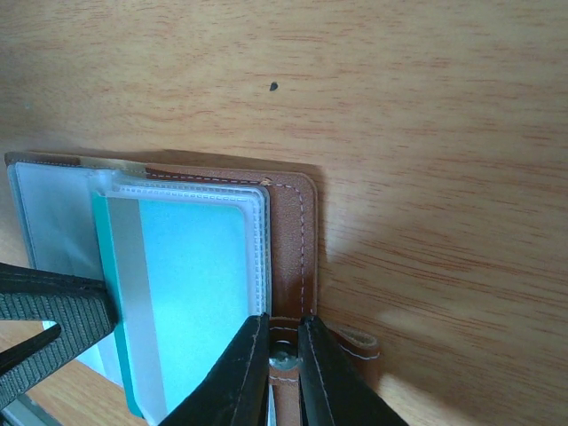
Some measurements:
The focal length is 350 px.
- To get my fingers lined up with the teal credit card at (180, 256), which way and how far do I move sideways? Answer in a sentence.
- Relative to the jaws, the side-to-side position of the teal credit card is 0.031m left.
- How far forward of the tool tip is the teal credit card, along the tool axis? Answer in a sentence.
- Looking down the gripper's axis, the fingertips are behind the teal credit card by 0.017m.
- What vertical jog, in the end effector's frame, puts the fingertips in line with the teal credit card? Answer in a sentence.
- In the end effector's frame, the teal credit card's up/down displacement from the approach line is 0.014m up.
